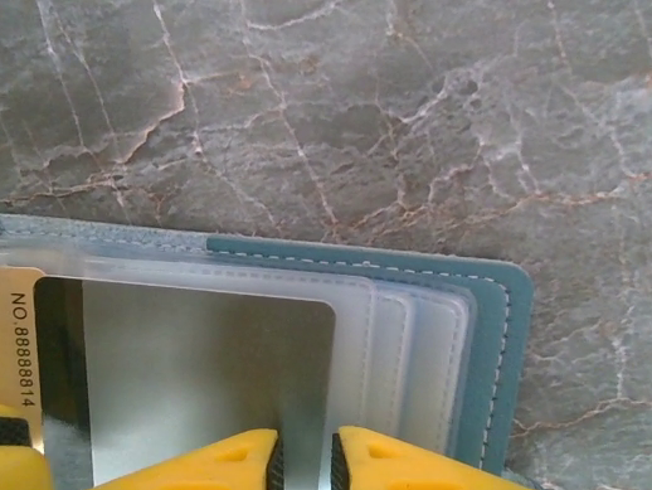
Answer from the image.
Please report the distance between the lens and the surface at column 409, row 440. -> 88 millimetres
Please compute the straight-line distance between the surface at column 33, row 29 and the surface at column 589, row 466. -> 132 millimetres
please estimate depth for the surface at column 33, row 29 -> 88 millimetres
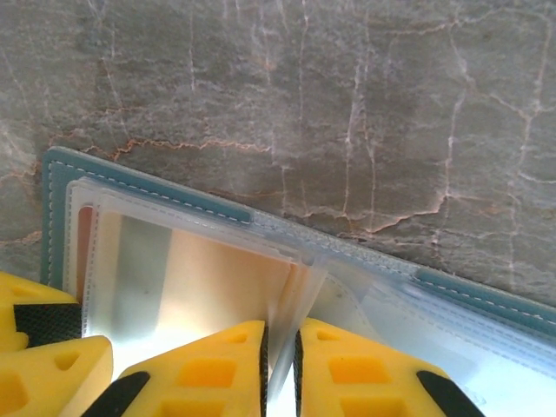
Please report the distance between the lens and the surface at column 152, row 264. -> 91 millimetres
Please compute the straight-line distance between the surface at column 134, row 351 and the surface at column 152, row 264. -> 31 millimetres
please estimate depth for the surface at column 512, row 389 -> 84 millimetres
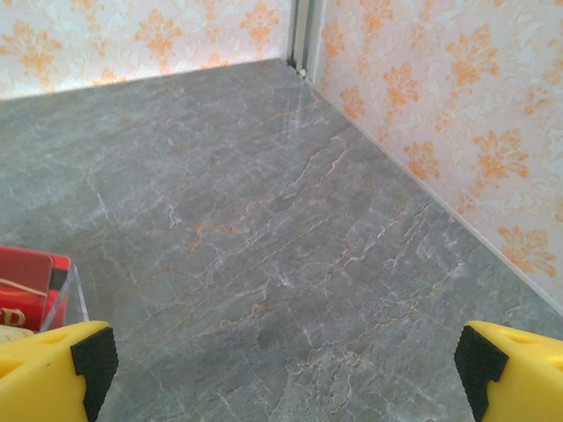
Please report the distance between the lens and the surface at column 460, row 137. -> 350 millimetres
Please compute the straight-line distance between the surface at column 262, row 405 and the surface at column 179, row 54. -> 440 millimetres
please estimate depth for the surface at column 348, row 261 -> 265 millimetres
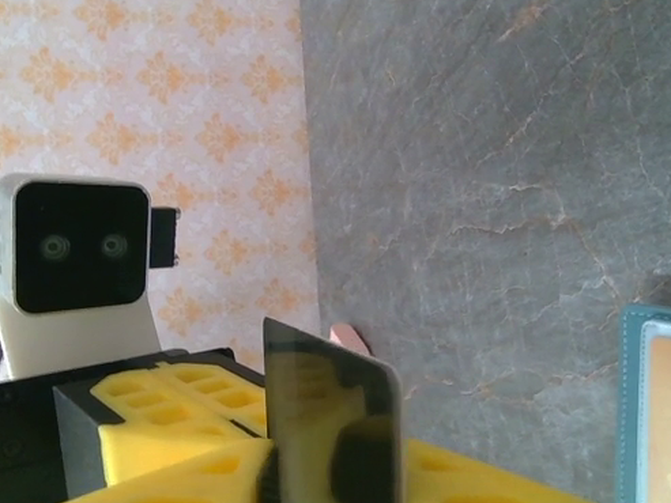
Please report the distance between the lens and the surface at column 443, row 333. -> 365 millimetres
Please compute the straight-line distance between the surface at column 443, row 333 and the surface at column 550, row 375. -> 104 millimetres
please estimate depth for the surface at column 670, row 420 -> 191 millimetres
